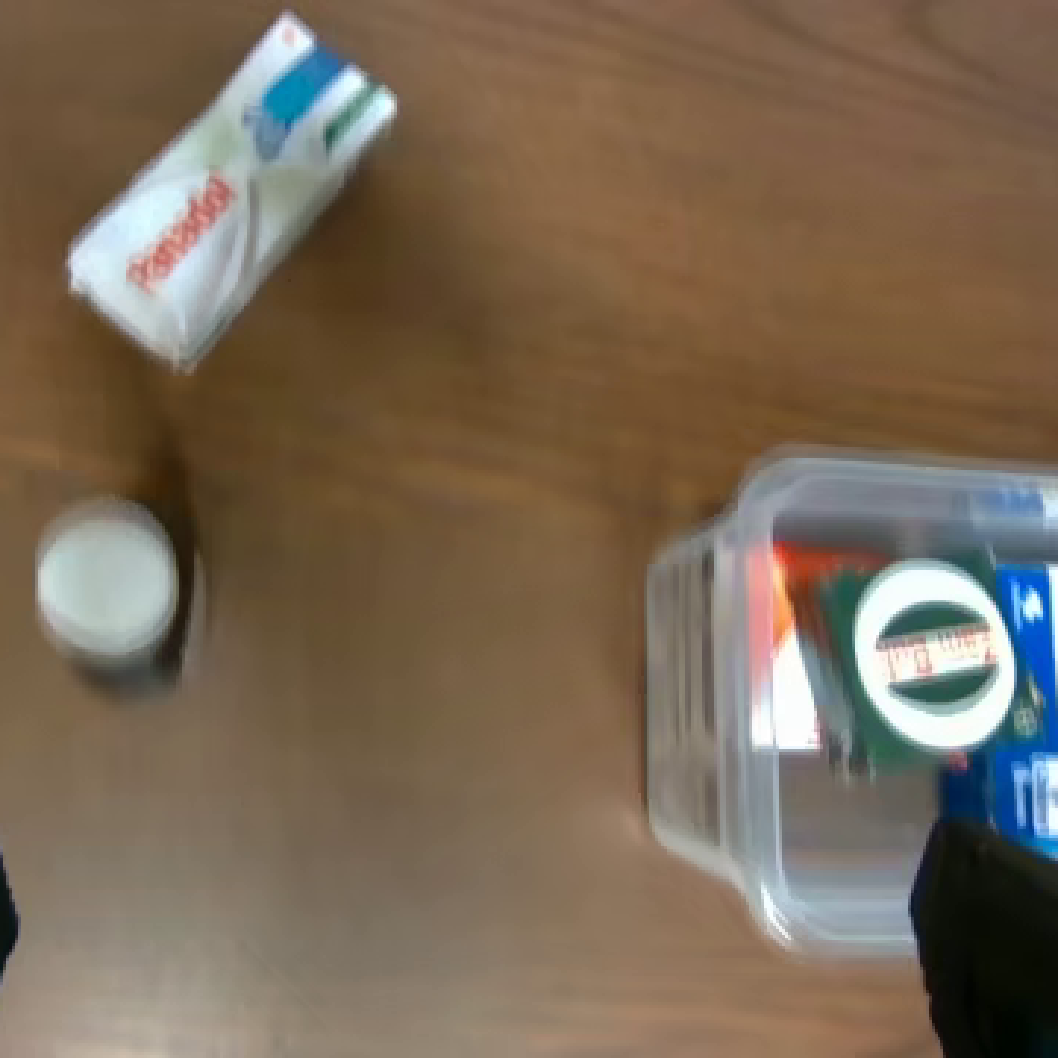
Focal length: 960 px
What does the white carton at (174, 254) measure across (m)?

0.050 meters.

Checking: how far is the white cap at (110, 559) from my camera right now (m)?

0.218 meters.

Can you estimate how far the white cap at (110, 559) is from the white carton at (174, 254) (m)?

0.142 meters.

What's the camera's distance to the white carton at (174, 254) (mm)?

319 millimeters.

